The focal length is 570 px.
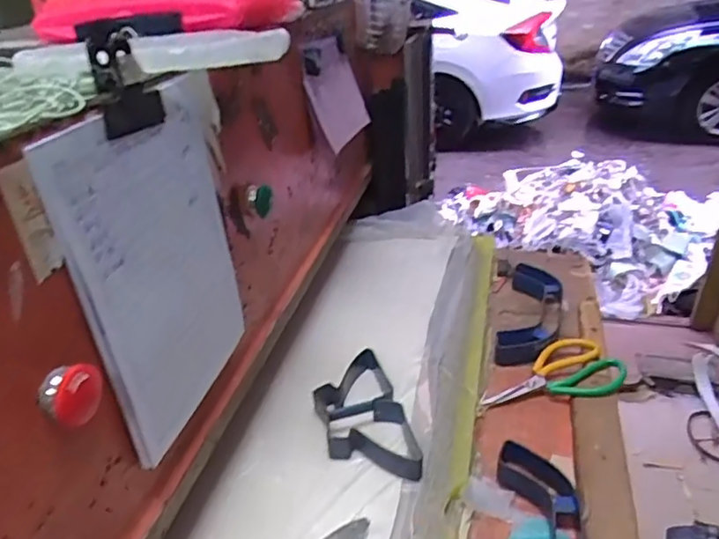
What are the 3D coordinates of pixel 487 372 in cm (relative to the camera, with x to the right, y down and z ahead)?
(17.8, 14.4, 78.9)

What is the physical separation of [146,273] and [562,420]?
54.4cm

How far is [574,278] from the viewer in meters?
1.01

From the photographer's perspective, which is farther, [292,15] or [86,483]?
[292,15]

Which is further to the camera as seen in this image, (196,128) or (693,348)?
(693,348)

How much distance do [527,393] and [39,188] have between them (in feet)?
2.00

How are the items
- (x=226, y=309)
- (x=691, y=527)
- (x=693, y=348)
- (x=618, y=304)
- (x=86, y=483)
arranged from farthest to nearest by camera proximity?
(x=618, y=304), (x=693, y=348), (x=691, y=527), (x=226, y=309), (x=86, y=483)

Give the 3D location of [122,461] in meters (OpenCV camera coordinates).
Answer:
(-0.184, 0.150, 0.442)

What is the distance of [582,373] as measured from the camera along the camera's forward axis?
2.475 ft

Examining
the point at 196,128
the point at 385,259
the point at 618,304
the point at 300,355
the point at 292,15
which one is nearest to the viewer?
the point at 196,128

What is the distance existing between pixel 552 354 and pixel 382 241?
15.94 inches

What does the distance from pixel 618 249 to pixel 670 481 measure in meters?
1.15

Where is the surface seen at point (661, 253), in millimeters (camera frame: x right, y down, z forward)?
(1382, -75, 2599)

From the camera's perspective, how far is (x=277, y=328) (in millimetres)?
705

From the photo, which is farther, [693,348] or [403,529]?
[693,348]

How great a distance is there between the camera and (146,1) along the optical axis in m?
0.68

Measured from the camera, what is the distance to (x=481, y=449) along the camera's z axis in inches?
26.36

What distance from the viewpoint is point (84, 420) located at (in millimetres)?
380

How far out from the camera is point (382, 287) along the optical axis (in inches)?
39.68

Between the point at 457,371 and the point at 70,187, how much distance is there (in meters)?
0.54

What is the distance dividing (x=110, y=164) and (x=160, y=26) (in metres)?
0.22

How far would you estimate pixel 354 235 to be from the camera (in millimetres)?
1082

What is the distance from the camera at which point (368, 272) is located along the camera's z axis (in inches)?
40.58
